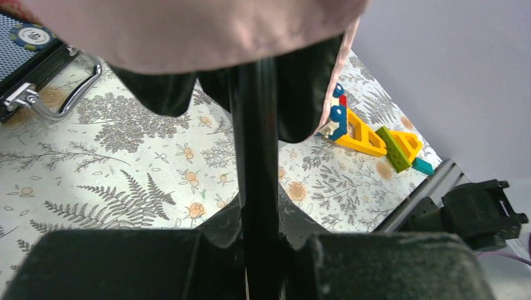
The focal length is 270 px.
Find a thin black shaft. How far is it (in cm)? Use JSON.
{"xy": [253, 84], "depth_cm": 6.0}
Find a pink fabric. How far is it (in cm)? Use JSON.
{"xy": [157, 37], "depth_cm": 4.7}
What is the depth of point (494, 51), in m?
0.55
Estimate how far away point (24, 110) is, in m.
0.28
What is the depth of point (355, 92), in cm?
62.9
